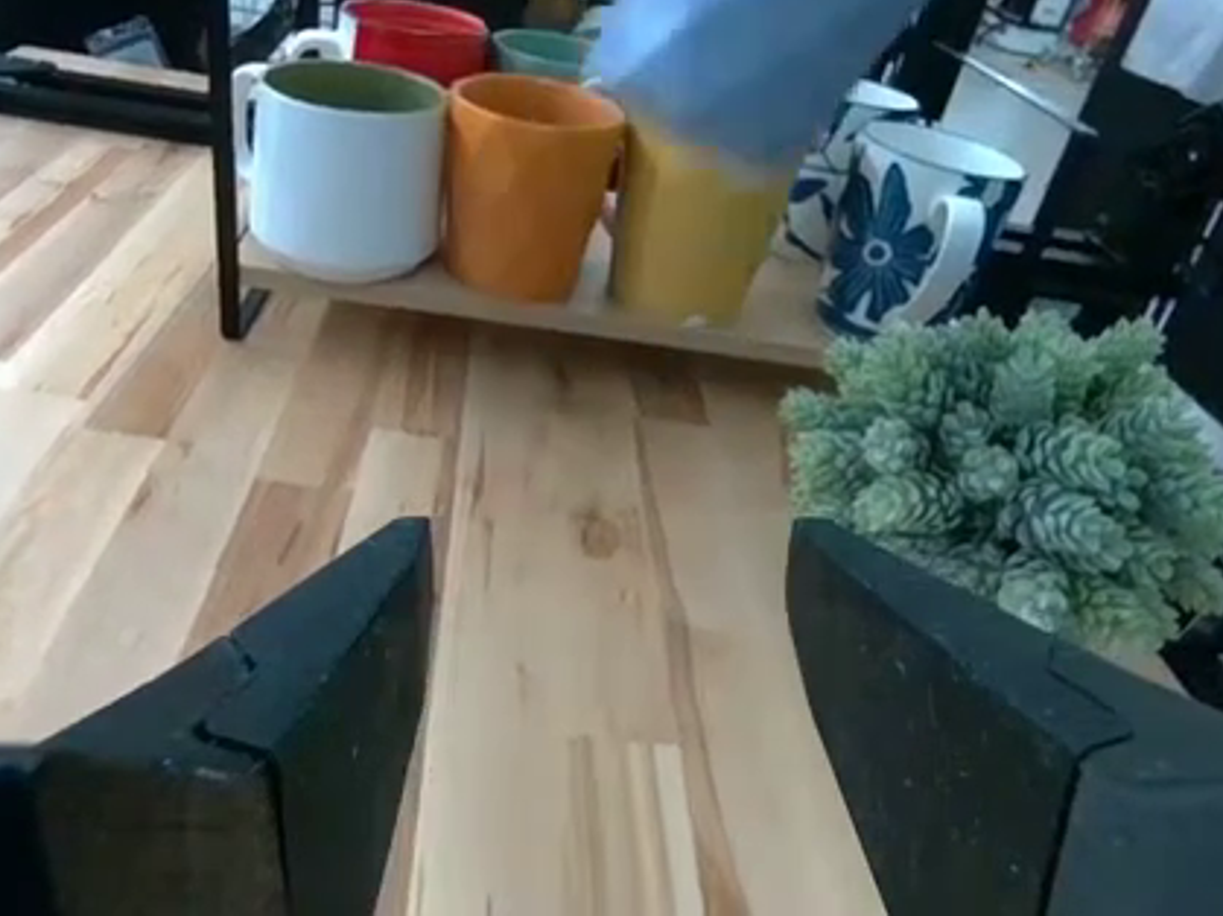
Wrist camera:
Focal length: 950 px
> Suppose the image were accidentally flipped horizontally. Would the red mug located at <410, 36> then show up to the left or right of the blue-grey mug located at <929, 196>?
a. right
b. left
a.
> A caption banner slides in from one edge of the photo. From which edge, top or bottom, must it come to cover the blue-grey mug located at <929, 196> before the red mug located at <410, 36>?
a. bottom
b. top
a.
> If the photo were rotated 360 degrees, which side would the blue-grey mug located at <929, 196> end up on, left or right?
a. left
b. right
b.
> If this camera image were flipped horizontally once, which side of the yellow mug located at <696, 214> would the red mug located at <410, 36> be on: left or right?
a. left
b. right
b.
